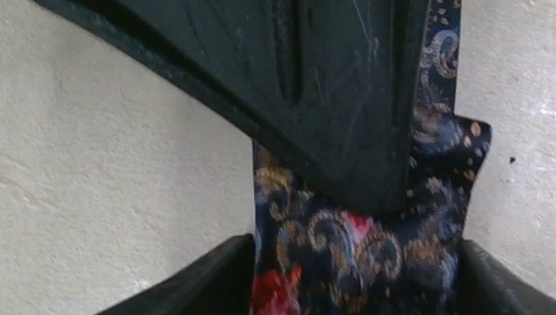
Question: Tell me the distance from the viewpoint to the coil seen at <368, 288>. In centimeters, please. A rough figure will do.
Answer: 12 centimeters or so.

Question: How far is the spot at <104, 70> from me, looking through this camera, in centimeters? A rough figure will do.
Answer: Maybe 17 centimeters.

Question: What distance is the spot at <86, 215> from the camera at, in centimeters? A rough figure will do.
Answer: It's about 17 centimeters away.

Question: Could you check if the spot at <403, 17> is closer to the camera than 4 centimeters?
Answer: No

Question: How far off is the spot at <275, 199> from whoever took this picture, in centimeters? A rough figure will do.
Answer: Roughly 13 centimeters from the viewpoint.

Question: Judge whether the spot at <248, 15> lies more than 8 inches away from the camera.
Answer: No

